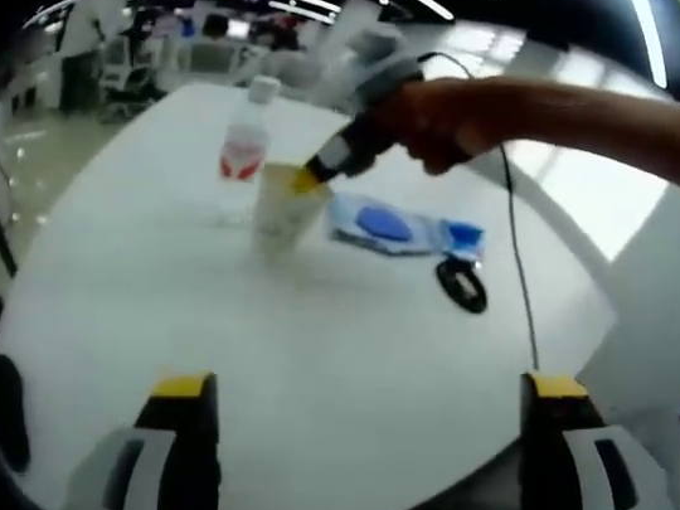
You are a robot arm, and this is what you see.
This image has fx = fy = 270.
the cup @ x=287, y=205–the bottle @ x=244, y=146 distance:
80 millimetres.
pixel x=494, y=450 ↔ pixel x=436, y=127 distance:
341 millimetres.
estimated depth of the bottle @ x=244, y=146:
251 millimetres.
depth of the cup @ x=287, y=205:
262 millimetres.
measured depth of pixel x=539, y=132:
147 millimetres.
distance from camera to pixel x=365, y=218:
419 millimetres.
